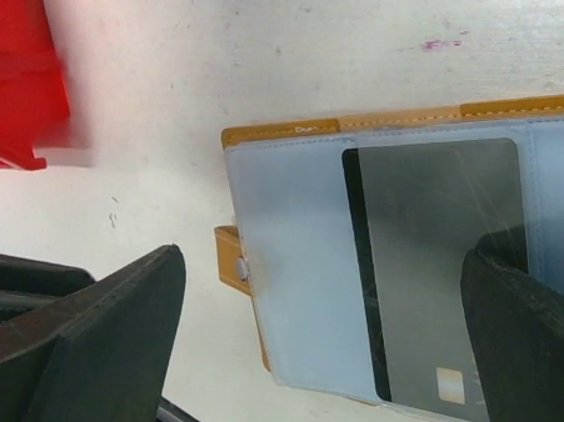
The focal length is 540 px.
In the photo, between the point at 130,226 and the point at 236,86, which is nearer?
the point at 236,86

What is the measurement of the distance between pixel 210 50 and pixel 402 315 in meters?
0.13

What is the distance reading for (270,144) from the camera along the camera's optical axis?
0.18 m

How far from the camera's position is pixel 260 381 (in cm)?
25.5

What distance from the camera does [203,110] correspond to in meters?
0.23

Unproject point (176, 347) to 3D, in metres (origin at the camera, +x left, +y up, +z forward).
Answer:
(0.057, -0.075, 0.308)

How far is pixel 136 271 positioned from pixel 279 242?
3.00 inches

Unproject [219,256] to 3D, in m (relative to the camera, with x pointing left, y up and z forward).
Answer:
(0.027, -0.020, 0.242)

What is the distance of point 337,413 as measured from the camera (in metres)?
0.22

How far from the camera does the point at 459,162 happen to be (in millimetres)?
142

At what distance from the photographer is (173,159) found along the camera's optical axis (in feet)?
0.85

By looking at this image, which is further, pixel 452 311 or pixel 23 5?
pixel 23 5

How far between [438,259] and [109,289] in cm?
9.0

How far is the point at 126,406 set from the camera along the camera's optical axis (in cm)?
11.3

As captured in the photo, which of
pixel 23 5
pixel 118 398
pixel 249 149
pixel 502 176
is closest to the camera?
pixel 118 398

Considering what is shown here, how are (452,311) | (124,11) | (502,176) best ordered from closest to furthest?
1. (502,176)
2. (452,311)
3. (124,11)

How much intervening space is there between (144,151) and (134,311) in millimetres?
173

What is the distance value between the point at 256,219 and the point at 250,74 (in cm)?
5.4

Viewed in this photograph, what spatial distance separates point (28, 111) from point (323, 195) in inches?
8.05

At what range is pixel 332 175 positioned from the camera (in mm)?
170

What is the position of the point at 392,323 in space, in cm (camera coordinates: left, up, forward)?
(-3.5, -3.6, 17.1)

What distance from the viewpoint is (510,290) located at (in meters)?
0.11

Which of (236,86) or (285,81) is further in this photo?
(236,86)
